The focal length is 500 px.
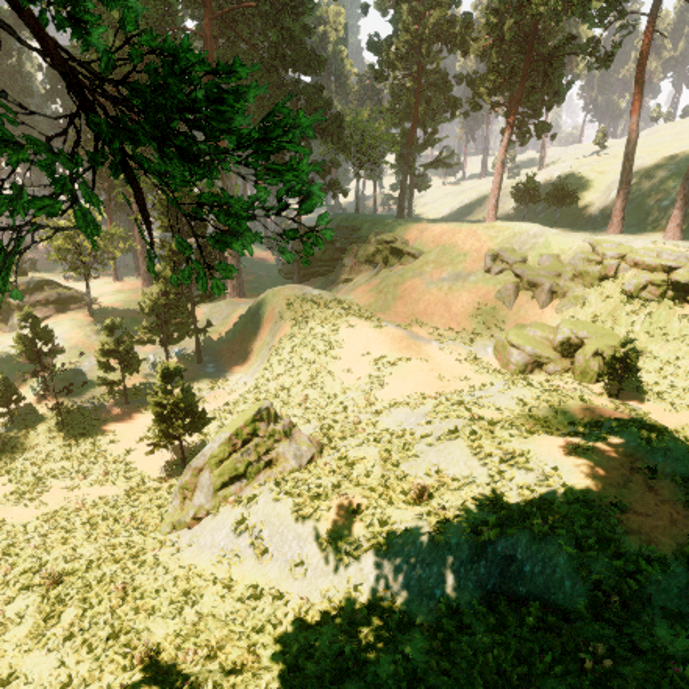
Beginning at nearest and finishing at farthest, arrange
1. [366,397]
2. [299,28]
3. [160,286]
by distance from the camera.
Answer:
[366,397] → [160,286] → [299,28]

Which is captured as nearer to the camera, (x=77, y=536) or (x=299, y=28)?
(x=77, y=536)

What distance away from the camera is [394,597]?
41.8 ft

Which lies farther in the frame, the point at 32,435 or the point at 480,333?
the point at 480,333

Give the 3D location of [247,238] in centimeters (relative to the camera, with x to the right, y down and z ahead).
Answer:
(-88, -95, 451)

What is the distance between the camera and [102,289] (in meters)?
61.5

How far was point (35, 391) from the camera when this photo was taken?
35.7m

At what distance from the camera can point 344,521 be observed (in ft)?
49.2

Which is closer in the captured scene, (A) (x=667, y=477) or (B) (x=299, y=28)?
(A) (x=667, y=477)

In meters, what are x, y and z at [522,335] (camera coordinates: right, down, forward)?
(11.69, -0.56, 33.35)

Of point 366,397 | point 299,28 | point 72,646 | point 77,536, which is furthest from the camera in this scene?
point 299,28

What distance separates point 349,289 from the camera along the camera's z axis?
47.1 m

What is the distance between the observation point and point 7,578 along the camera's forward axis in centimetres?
1750

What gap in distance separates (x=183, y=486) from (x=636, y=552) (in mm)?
14887

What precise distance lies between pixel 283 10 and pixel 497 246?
31552 mm

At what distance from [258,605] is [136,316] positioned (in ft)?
130

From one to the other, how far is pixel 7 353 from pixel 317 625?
41067 millimetres

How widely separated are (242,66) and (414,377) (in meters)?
25.9

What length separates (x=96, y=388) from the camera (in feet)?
118

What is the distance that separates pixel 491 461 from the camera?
52.3 ft

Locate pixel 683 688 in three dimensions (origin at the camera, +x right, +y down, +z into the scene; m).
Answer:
(6.25, 6.36, 9.22)

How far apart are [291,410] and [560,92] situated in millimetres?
35851

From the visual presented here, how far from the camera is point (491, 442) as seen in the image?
54.8 ft
